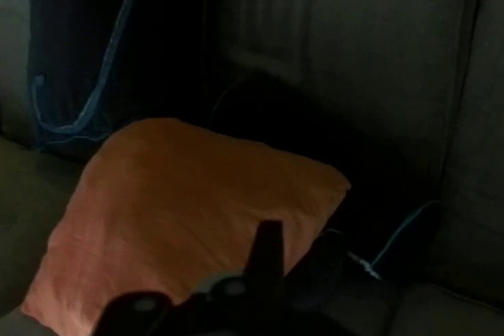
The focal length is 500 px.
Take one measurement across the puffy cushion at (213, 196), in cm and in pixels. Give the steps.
Physical size ≈ 42.2 cm
Endpoints: (41, 264), (308, 159)
Size in pixels = √((308 − 41)² + (264 − 159)²) = 287 px
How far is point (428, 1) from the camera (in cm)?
76.8
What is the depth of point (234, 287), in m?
0.115
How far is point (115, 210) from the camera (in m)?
0.635
